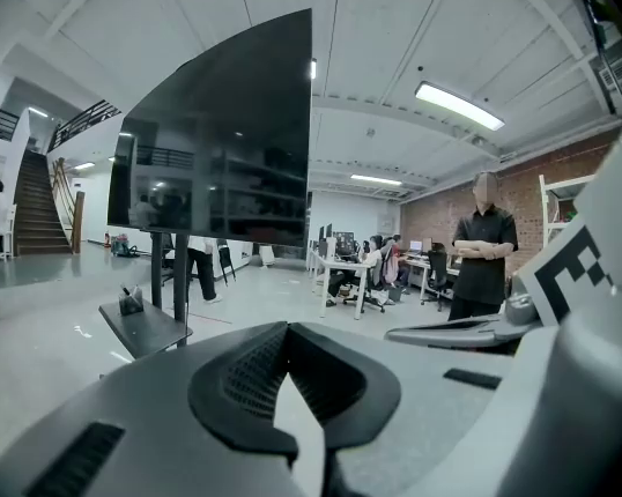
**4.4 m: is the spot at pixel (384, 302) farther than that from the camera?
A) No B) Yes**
A

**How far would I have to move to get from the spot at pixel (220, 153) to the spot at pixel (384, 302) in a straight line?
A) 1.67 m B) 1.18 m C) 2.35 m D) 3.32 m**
D

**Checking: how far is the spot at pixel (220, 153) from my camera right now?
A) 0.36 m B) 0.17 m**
A

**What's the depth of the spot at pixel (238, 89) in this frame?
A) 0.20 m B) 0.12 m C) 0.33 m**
C

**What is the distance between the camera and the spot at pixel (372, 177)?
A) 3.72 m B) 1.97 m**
A

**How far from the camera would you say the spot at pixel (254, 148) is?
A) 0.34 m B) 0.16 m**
A

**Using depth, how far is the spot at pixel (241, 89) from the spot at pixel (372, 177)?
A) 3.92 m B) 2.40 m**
A

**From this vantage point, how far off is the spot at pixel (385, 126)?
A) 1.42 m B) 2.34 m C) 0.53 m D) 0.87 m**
B

